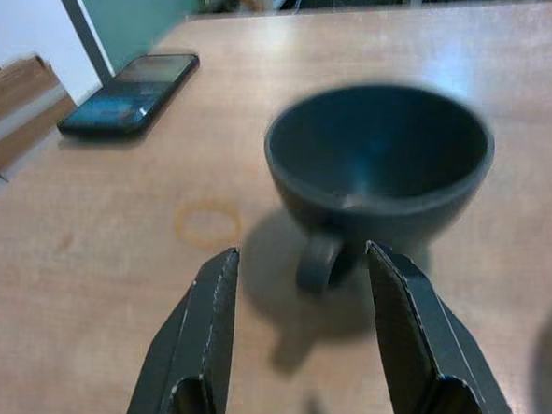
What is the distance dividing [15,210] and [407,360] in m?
0.290

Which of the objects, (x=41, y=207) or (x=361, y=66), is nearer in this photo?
(x=41, y=207)

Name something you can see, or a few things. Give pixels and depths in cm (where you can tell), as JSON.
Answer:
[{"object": "handle", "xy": [319, 262], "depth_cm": 13.8}, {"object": "cup", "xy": [380, 164]}]

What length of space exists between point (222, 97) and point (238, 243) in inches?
7.31

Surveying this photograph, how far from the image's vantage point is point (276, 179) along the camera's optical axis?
15.9 cm

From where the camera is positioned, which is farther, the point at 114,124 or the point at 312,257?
the point at 114,124

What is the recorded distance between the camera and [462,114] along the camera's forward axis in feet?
0.569

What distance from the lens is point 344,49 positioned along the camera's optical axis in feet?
1.293

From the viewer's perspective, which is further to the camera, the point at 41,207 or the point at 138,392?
the point at 41,207

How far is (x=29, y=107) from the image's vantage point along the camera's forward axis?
0.722 m

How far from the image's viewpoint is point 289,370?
0.160 m

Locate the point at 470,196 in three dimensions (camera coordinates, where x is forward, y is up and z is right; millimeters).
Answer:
(145, 4, 74)

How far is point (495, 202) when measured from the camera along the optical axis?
217mm

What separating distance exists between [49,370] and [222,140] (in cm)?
18.7

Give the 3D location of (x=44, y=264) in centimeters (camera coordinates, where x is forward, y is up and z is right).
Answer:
(22.8, -3.4, -14.0)

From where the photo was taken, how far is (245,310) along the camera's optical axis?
0.183 metres

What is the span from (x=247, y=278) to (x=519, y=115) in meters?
0.230

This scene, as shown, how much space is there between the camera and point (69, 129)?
1.048ft
